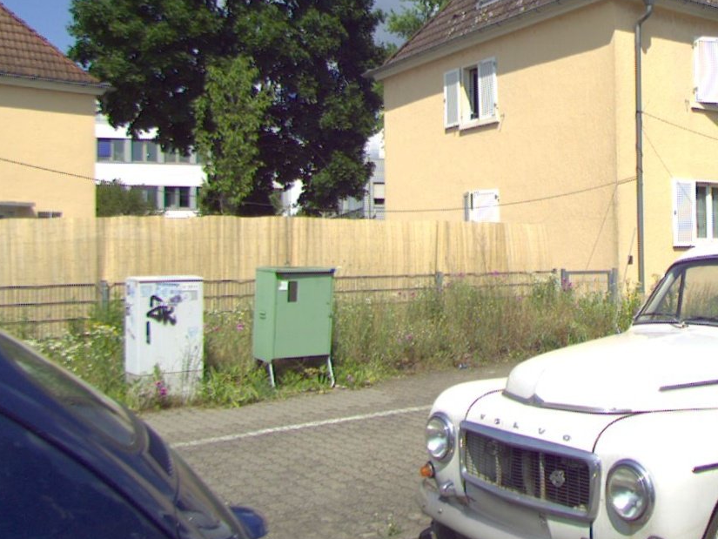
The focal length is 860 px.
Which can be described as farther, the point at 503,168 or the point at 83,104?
the point at 83,104

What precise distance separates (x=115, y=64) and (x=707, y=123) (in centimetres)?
1677

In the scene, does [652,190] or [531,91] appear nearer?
[652,190]

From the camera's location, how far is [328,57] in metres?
27.5

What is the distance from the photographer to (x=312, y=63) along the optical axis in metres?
28.0

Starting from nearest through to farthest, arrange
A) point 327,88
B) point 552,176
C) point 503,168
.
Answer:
point 552,176, point 503,168, point 327,88

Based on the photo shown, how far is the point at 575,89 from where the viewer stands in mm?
16840

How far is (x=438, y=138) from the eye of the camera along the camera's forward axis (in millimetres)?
21254

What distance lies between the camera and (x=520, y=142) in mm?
18386

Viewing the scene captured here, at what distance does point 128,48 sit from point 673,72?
1644cm

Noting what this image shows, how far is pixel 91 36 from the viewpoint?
1155 inches

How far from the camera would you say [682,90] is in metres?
16.7

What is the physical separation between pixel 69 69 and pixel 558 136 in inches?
600

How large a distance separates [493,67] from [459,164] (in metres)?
2.44

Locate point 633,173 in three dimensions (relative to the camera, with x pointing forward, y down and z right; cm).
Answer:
(1594, -175, 525)

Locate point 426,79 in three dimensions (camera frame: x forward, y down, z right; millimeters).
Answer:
(21646, -4590, 1747)

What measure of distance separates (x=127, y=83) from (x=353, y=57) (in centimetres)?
729

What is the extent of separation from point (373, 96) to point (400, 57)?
8.81 metres

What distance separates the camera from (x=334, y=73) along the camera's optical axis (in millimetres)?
32740

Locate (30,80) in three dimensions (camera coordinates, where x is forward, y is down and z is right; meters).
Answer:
(25.10, -4.96, -8.75)

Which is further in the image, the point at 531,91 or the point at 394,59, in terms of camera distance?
the point at 394,59

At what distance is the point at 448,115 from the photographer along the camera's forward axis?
20.7 m

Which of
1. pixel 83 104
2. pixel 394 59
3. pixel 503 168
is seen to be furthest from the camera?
pixel 83 104
